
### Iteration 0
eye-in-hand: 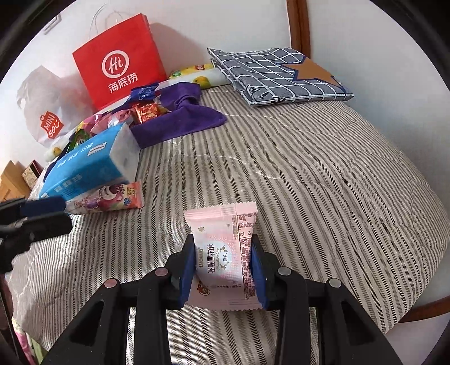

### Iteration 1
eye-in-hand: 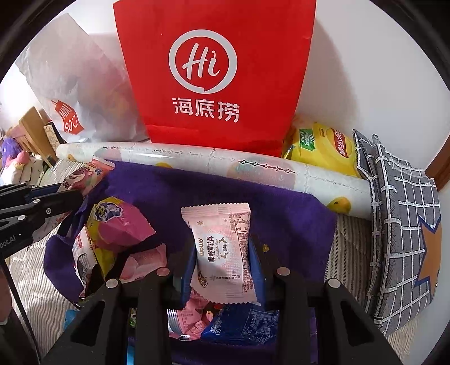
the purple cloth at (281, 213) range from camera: 20.3 cm.
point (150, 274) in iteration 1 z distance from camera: 7.5 cm.
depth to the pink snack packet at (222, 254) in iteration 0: 10.3 cm.
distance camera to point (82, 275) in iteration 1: 12.8 cm.
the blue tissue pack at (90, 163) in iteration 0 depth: 14.3 cm.
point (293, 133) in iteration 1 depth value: 24.3 cm.
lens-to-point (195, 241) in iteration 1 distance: 10.9 cm.
